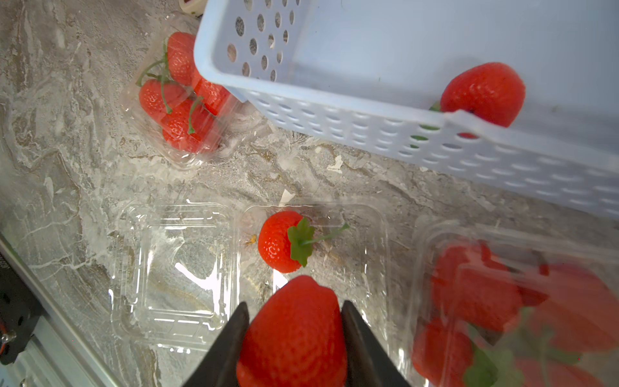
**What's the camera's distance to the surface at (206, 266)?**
It's roughly 20 cm from the lens.

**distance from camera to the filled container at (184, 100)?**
That's 17 cm.

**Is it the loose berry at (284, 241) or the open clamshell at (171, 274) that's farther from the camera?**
My answer is the open clamshell.

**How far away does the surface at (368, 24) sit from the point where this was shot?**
Around 18 cm.

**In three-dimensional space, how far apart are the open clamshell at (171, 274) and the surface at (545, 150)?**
Just about 26 cm.

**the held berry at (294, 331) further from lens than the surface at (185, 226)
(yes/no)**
No.

